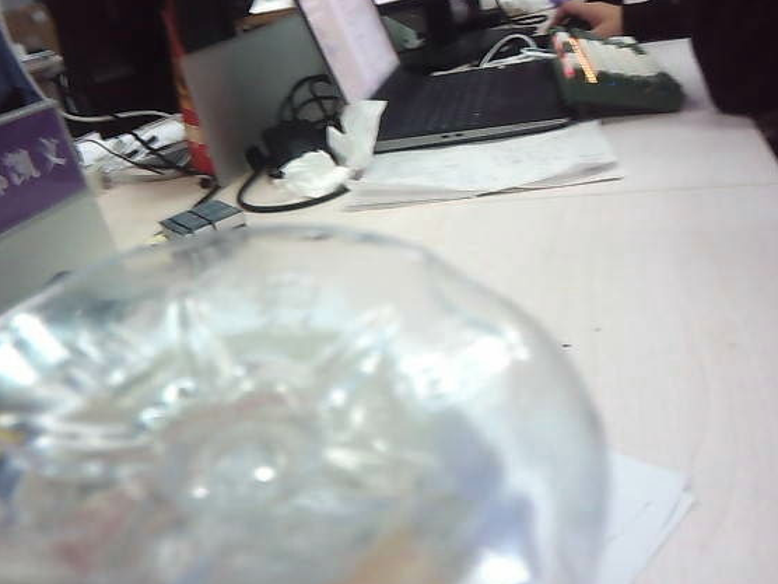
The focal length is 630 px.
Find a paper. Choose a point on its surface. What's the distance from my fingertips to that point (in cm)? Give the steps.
Where the fingertips would meet: at (282, 521), depth ≈ 9.5 cm
Paper: at (571, 156), depth ≈ 63.2 cm
Forward = object depth - fingertip depth = 63.2 - 9.5 = 53.7 cm
Right of the fingertips ≈ 23.4 cm
Down from the fingertips ≈ -14.7 cm
Straight-line distance = √(forward² + right² + down²) = √(53.7² + 23.4² + (-14.7)²) = 60.4 cm
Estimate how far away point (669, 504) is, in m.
0.26
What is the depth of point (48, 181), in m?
0.57
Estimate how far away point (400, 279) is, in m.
0.48
